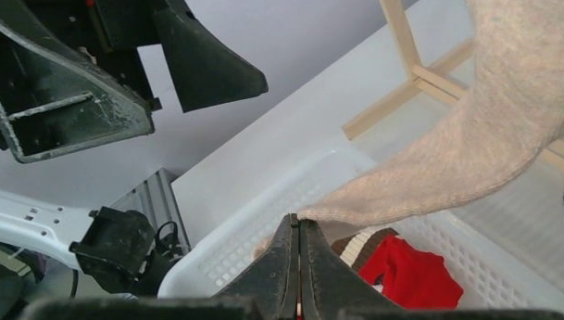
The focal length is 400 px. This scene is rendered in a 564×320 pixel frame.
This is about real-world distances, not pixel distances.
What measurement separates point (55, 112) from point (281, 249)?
0.535ft

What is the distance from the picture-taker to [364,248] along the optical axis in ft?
1.295

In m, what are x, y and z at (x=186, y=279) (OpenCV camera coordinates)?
(-0.104, 0.131, 0.437)

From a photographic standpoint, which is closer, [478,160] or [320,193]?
[478,160]

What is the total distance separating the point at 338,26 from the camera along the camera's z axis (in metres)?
0.817

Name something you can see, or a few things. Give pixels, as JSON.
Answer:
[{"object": "beige sock", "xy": [501, 140]}]

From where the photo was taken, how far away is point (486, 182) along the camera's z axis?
12.4 cm

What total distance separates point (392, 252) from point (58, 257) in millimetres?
387

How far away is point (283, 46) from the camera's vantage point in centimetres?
79.9

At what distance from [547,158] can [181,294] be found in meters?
0.429

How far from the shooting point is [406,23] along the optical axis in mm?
534

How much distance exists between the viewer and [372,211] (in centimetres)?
13.0

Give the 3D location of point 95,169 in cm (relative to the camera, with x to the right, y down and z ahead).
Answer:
(-35.7, 1.9, 78.8)

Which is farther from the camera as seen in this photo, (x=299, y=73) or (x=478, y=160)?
(x=299, y=73)

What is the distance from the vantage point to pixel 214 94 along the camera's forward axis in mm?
280

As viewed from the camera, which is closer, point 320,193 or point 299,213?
point 299,213

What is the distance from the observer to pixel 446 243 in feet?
1.058

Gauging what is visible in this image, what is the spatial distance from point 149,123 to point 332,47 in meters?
0.707
